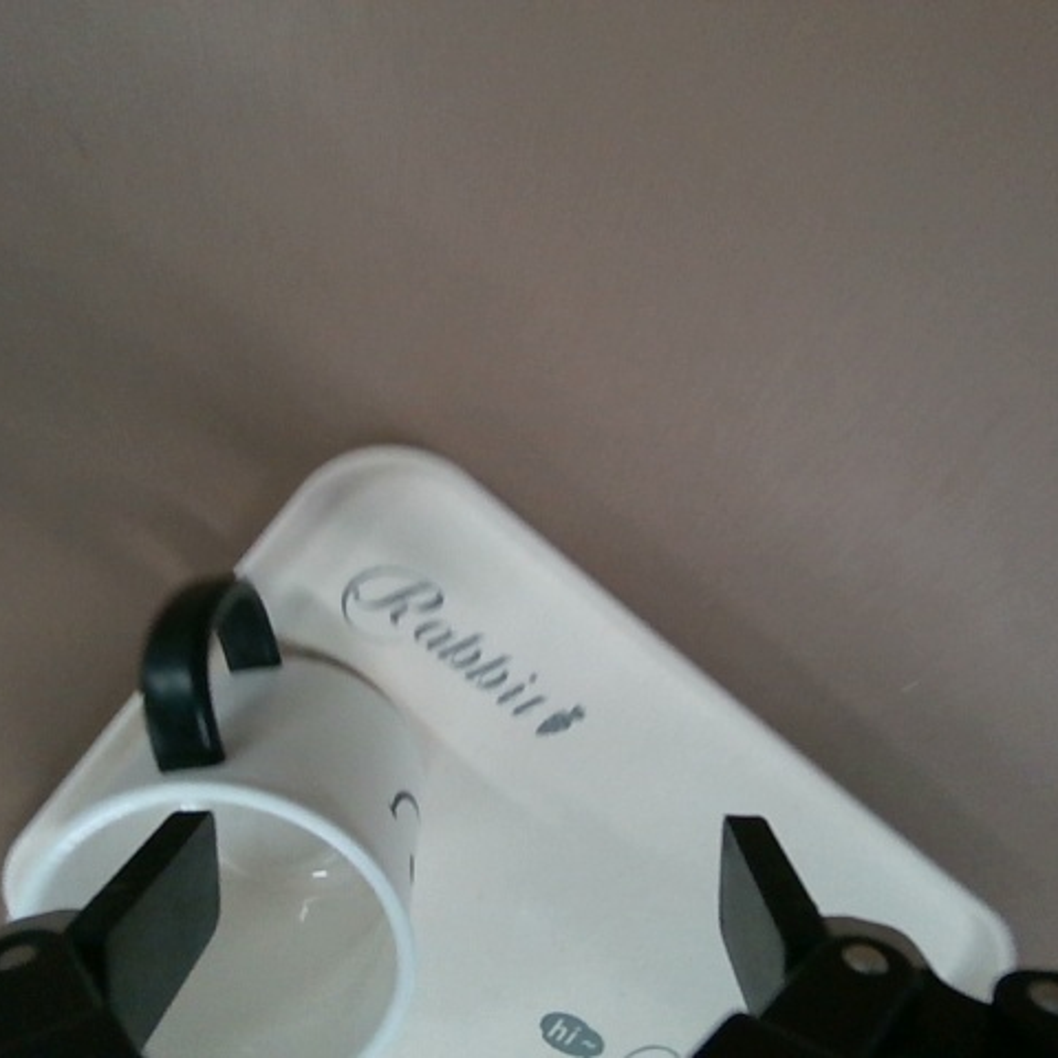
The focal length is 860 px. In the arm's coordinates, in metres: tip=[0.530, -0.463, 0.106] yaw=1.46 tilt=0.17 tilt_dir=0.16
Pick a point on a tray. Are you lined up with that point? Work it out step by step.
Tray: at (651, 772)
Spot straight below the gripper: (473, 648)
Offset right in the picture ~ 0.058 m
Offset up in the picture ~ -0.047 m
Picture right, in the arm's axes = (cos(yaw), sin(yaw)) = (cos(1.46), sin(1.46)) = (0.111, 0.994)
Picture up, in the arm's axes = (-sin(yaw), cos(yaw)) = (-0.994, 0.111)
Move = offset right * picture right + offset up * picture up = 0.058 * (0.111, 0.994) + (-0.047) * (-0.994, 0.111) = (0.053, 0.052) m
Target = tip + move = (0.530, -0.463) + (0.053, 0.052) = (0.583, -0.411) m
Distance to move = sqrt(0.053**2 + 0.052**2) = 0.074 m
Lined up (within 0.02 m)? 0.074 >= 0.02, so no
